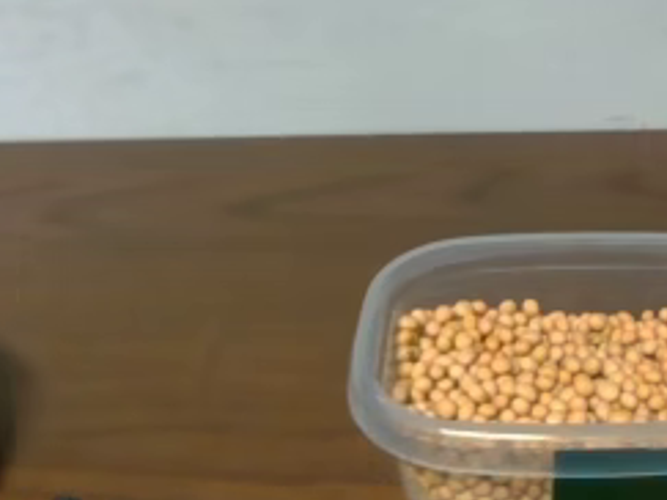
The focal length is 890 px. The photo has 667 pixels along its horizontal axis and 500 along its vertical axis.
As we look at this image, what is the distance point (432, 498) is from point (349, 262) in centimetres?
22.1

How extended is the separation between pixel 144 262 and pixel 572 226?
23.2 cm

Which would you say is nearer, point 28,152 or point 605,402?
point 605,402

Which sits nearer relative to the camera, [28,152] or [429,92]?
[429,92]

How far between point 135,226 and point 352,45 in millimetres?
182

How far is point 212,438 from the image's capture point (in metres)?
0.373

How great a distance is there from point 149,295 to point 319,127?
207 millimetres

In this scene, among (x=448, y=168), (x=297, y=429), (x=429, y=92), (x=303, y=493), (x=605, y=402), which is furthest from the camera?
(x=429, y=92)

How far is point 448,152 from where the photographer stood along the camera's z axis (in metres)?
0.588

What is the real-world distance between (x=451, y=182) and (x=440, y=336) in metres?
0.242

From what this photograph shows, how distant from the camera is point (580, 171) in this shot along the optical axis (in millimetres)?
545

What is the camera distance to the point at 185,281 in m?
0.483

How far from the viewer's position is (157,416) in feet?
1.279

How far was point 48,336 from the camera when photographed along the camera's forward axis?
0.452 m

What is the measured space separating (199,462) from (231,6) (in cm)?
33.5

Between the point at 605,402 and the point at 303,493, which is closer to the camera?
the point at 605,402

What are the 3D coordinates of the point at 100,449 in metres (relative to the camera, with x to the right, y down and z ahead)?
(-0.089, 0.079, 0.378)

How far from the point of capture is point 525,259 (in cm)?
33.3

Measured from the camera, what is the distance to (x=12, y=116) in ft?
2.158

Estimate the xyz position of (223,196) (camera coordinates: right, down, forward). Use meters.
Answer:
(-0.062, -0.032, 0.562)

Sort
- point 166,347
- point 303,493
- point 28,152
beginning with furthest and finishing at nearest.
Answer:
1. point 28,152
2. point 166,347
3. point 303,493

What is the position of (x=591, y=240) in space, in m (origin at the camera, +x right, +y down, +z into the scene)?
(0.098, -0.004, 0.331)

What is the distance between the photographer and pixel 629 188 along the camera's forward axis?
52.0 cm
